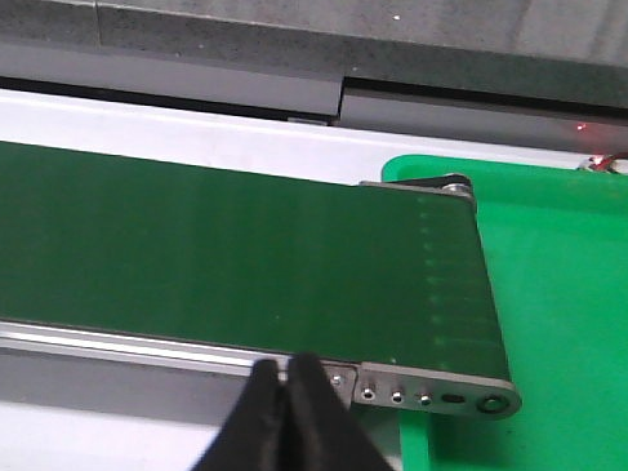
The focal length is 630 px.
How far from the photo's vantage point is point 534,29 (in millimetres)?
589

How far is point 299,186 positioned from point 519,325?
17.6 cm

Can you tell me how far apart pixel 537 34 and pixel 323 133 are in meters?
0.208

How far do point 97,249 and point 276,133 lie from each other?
0.271 meters

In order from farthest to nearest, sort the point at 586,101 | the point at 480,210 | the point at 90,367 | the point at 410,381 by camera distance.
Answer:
the point at 586,101 → the point at 480,210 → the point at 90,367 → the point at 410,381

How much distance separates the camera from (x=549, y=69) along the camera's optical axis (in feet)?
1.809

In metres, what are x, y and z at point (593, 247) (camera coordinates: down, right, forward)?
(0.009, 0.219, 0.513)

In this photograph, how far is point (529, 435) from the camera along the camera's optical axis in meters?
0.374

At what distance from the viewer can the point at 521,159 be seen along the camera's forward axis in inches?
23.44

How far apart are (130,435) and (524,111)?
44.2cm

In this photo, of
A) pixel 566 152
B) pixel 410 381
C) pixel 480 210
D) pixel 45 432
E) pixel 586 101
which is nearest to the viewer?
pixel 410 381

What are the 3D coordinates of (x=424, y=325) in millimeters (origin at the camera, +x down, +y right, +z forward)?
(48, 58, 339)

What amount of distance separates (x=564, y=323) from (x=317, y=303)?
0.199 m

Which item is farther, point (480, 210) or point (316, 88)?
point (316, 88)

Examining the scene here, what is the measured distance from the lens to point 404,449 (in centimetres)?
32.8

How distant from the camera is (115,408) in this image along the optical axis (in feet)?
1.168

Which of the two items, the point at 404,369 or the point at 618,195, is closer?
the point at 404,369

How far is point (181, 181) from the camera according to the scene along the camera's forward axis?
408 mm

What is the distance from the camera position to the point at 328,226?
15.46 inches

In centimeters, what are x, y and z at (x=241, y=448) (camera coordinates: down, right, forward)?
(2.7, -0.9, 8.1)

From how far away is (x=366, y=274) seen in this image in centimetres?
36.4

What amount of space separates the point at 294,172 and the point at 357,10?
162mm

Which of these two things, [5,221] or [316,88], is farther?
[316,88]
